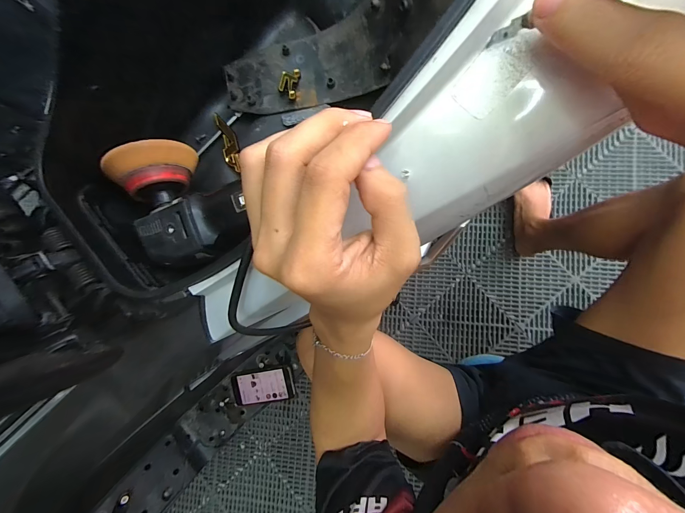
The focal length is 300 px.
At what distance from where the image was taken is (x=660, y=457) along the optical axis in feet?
0.725

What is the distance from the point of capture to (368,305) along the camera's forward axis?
16.9 centimetres

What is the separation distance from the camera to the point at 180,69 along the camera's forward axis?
365 millimetres

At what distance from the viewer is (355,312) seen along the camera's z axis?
17.2 centimetres

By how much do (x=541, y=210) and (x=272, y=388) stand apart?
772 millimetres

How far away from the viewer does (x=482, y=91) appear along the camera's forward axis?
5.91 inches

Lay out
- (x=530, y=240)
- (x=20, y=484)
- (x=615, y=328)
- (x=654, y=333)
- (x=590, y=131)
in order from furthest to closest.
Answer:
(x=530, y=240), (x=615, y=328), (x=654, y=333), (x=20, y=484), (x=590, y=131)

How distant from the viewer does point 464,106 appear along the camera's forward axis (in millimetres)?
154

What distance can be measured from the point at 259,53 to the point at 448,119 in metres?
0.321

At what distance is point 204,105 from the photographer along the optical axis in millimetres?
411

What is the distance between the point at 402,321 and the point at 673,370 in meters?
0.537

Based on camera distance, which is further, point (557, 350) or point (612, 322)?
point (557, 350)

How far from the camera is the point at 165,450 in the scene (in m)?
0.587

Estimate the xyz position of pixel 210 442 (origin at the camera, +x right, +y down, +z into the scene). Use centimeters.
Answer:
(-27.5, 38.6, 62.1)

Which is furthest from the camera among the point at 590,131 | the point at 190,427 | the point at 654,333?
the point at 190,427

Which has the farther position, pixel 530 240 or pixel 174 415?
pixel 530 240

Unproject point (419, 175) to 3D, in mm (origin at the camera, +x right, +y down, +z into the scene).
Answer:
(45, -48, 176)

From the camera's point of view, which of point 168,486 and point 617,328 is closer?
point 617,328

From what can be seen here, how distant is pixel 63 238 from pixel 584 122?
41.6 cm

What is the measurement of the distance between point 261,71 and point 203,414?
2.126 ft

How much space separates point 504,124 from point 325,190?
0.103 meters

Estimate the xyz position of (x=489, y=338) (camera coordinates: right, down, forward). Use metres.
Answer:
(0.410, 0.230, 0.836)

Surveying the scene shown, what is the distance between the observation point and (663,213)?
0.373 m
